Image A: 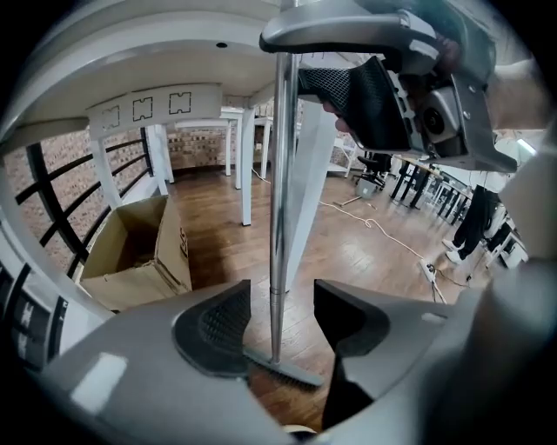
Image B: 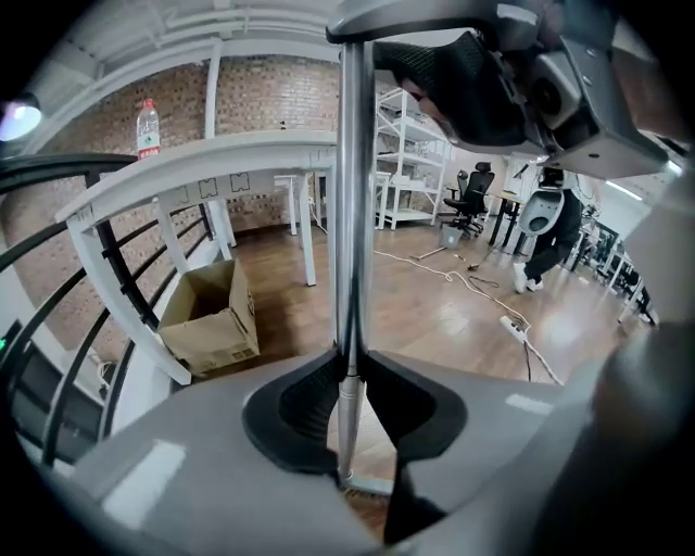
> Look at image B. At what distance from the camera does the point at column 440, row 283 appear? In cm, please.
113.1
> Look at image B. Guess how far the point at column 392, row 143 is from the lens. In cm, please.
214.8
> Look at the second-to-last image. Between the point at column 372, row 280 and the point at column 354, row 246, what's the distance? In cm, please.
26.8
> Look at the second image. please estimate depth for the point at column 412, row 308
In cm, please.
92.2
